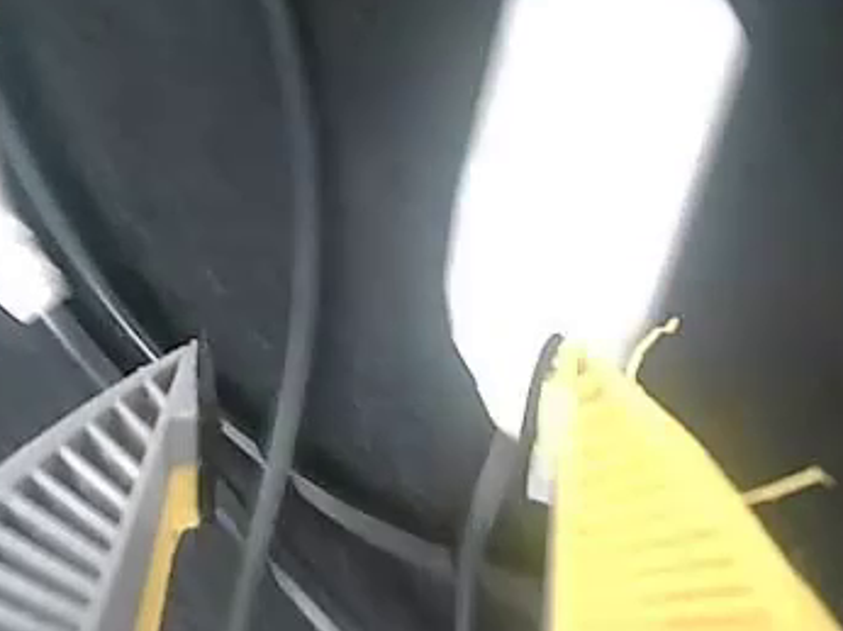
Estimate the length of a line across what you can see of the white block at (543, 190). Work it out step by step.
Physical span ≈ 3.1 cm
Edges: (460, 169), (684, 226)
Span in pixels = √((684 − 460)² + (226 − 169)²) = 231 px
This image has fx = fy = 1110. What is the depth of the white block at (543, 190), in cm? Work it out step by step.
Depth = focal length × physical span ÷ span in pixels = 1110 × 3.1 ÷ 231 = 14.9 cm
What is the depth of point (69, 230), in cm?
15.8
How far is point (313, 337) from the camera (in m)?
0.160
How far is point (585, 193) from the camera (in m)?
0.149
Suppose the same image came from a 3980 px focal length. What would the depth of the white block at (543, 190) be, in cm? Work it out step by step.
Depth = focal length × physical span ÷ span in pixels = 3980 × 3.1 ÷ 231 = 53.4 cm
